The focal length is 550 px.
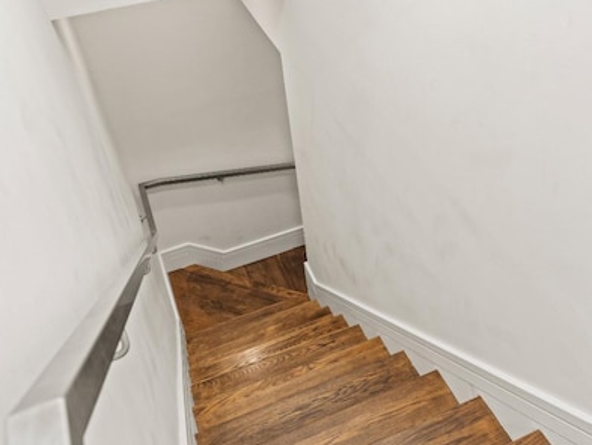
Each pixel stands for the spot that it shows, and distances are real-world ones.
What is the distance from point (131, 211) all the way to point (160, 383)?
1.06 metres

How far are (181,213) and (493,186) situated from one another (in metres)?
3.47

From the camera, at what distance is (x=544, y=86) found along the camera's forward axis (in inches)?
42.0

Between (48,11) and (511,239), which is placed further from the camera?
(48,11)

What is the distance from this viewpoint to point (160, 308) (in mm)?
2616

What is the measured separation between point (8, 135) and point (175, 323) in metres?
2.08

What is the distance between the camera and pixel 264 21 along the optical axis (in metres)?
2.90

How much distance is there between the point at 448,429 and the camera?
64.8 inches

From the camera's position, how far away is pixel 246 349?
2973 mm

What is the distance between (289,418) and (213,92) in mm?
2589

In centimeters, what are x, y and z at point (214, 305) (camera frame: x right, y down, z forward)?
(-63, 65, 441)

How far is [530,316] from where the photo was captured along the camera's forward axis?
4.41 ft

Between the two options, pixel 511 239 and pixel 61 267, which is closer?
pixel 61 267

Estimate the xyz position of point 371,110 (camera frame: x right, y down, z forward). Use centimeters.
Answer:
(27, -39, 193)

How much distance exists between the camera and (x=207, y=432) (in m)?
2.15

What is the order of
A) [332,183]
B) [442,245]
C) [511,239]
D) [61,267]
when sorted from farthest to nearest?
[332,183], [442,245], [511,239], [61,267]

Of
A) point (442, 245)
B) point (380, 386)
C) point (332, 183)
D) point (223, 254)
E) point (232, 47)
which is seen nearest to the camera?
point (442, 245)

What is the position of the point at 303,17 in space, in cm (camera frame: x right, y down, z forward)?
(4, -85, 233)

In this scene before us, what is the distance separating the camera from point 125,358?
1.39 meters

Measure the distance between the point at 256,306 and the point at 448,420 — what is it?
2.78 m

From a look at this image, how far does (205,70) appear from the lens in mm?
3859

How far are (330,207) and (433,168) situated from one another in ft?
4.09

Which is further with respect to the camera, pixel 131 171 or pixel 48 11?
pixel 131 171
